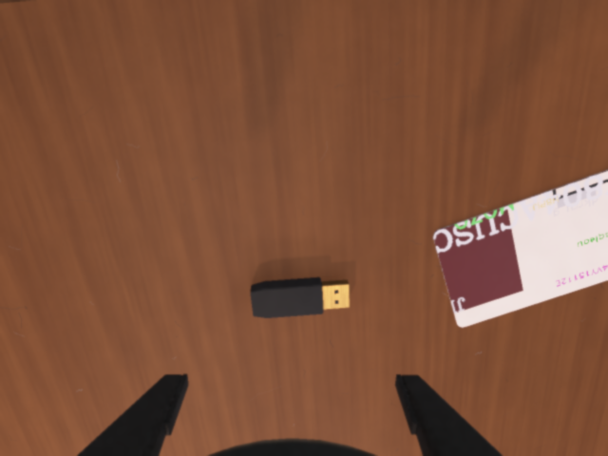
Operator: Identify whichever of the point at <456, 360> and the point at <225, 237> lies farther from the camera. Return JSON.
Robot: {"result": "point at <456, 360>"}
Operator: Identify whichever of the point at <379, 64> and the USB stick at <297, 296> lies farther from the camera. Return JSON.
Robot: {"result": "USB stick at <297, 296>"}
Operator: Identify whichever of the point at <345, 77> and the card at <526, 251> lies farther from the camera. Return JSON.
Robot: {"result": "card at <526, 251>"}
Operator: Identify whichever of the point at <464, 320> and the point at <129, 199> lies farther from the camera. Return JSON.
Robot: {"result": "point at <464, 320>"}
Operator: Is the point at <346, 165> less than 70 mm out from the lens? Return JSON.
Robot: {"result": false}
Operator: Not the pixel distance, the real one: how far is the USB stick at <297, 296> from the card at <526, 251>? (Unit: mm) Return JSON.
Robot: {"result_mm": 105}
